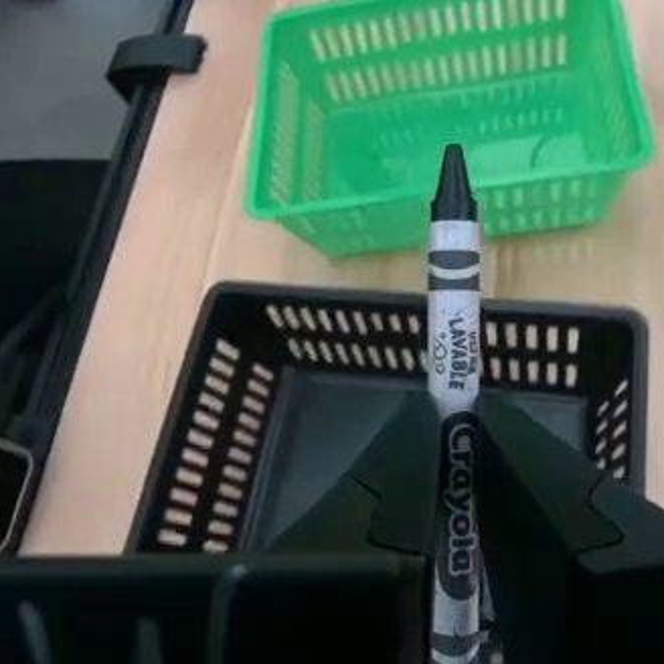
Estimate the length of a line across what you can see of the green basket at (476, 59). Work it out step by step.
Real span: about 14.9 cm
Opposite edges: (251, 151), (637, 78)
Span in the image = sqrt((637 - 251)^2 + (151 - 78)^2) = 393 px
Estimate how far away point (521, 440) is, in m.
0.086
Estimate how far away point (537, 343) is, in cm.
22.5
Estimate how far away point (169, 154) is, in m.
0.352
